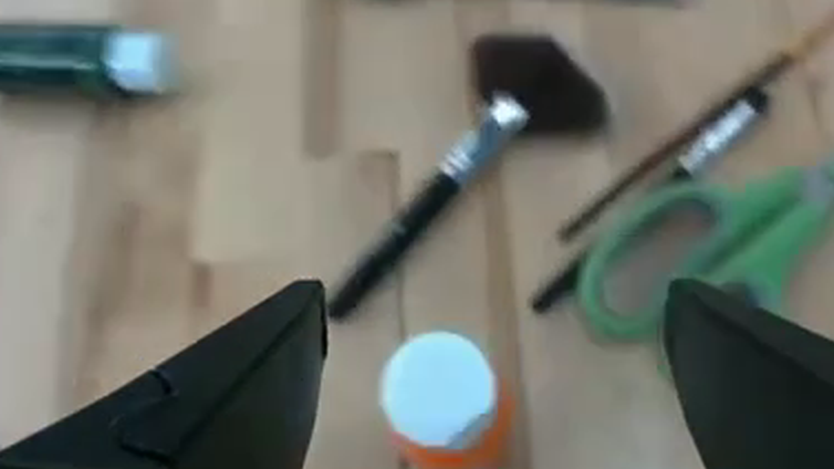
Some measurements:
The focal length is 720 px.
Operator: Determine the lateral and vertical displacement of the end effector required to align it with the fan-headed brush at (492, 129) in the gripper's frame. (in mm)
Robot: right by 13 millimetres; down by 25 millimetres
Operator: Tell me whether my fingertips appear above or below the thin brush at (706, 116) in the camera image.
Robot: below
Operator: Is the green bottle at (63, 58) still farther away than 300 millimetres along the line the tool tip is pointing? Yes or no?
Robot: no
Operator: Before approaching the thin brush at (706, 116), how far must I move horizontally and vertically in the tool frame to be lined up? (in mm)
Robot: right by 102 millimetres; down by 20 millimetres
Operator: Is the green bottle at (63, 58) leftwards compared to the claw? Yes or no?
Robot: yes
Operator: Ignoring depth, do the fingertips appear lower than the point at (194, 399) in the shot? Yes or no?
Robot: no
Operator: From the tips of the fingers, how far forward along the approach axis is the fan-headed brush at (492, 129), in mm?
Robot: 189 millimetres
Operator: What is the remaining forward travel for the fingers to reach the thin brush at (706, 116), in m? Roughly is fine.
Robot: 0.19 metres
